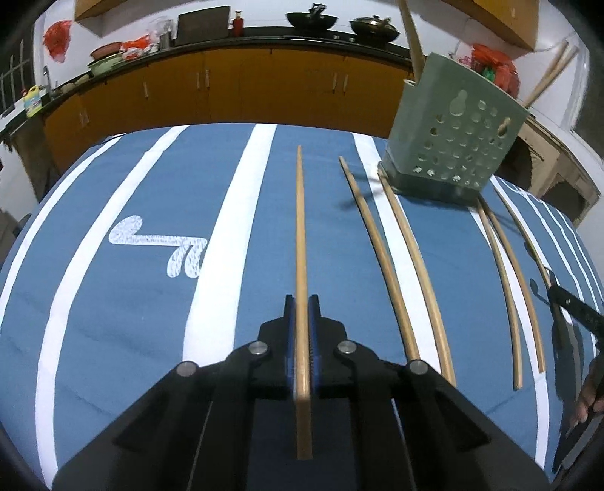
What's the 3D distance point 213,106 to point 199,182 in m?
1.274
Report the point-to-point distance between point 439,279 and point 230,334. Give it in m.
0.153
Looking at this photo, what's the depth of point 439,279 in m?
0.155
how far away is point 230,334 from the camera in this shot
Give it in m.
0.117
